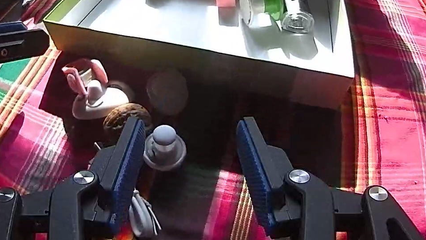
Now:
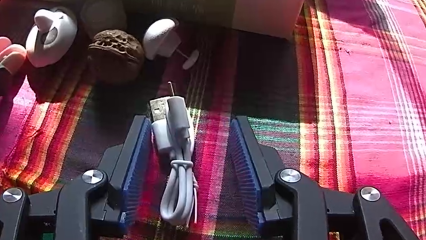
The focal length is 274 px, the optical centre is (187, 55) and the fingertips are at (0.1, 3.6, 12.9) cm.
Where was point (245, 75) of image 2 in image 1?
[297, 146]
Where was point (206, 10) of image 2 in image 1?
[262, 85]
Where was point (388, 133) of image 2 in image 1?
[413, 192]
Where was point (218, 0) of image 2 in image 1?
[277, 79]
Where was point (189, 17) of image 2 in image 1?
[245, 88]
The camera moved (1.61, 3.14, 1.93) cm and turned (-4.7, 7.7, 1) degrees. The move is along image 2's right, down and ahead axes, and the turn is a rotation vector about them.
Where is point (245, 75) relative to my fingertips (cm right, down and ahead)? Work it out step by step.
In image 1: (297, 146)
Lens distortion: too large to triangulate
Estimated depth ≈ 14.7 cm
Right of the camera = (x − centre x) × depth / focal length = (245 − 187) × 14.7 / 274 = 3.1 cm
Down from the camera = (y − centre y) × depth / focal length = (75 − 55) × 14.7 / 274 = 1.1 cm
Offset = (right, down, depth) − fingertips = (3.1, 1.1, 14.7) − (0.1, 3.6, 12.9) = (3.0, -2.5, 1.8) cm
Between the fingers? no
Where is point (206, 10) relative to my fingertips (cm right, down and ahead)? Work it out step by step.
In image 1: (262, 85)
Lens distortion: small
Without the rotation = (262, 85) rotated by (4.7, -7.7, -1) degrees = (224, 61)
Disparity in y = 61 − 10 = 51 px
Pixels from centre = 61 − 55 = 6 px
Depth = (focal length × move down − pixels from centre × move ahead) / disparity = (274 × 3.14 − 6 × 1.93) / 51 = (860.36 − 11.58) / 51 = 848.78 / 51 = 16.6 cm
Right of the camera = (x − centre x) × depth / focal length = (206 − 187) × 16.6 / 274 = 1.2 cm
Down from the camera = (y − centre y) × depth / focal length = (10 − 55) × 16.6 / 274 = -2.7 cm
Offset = (right, down, depth) − fingertips = (1.2, -2.7, 16.6) − (0.1, 3.6, 12.9) = (1.1, -6.3, 3.7) cm
Between the fingers? no
